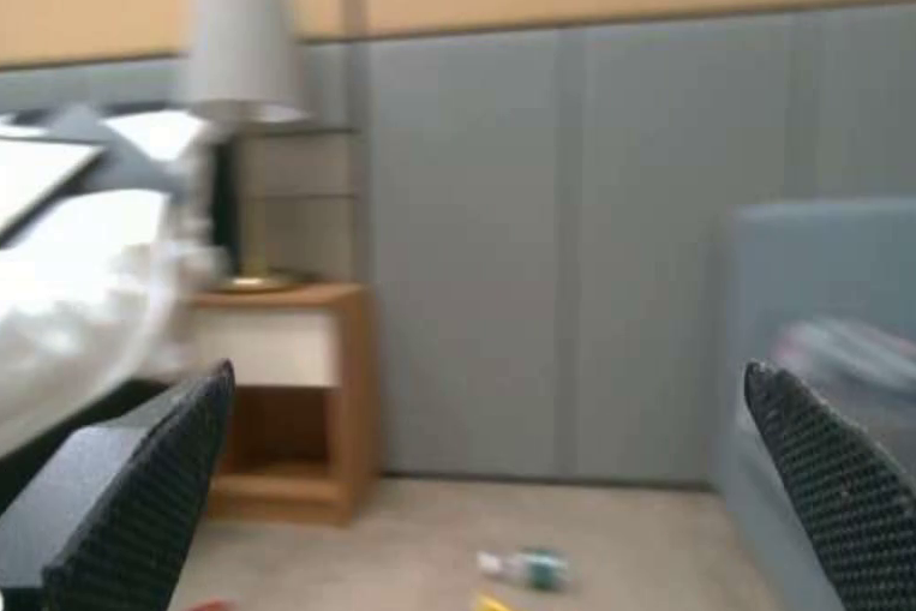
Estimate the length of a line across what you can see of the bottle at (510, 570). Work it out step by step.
Actual span ≈ 19.1 cm
Endpoints: (478, 570), (567, 570)
Apparent span = 567 - 478 = 89 px
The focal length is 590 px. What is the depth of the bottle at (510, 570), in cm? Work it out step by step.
Distance = focal length · actual span / apparent span = 590 · 19.1 / 89 = 126.6 cm
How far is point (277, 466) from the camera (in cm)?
164.1
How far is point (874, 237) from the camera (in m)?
1.279
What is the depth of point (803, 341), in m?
1.187
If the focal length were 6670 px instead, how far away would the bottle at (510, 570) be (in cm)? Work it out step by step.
Distance = focal length · actual span / apparent span = 6670 · 19.1 / 89 = 1431.4 cm
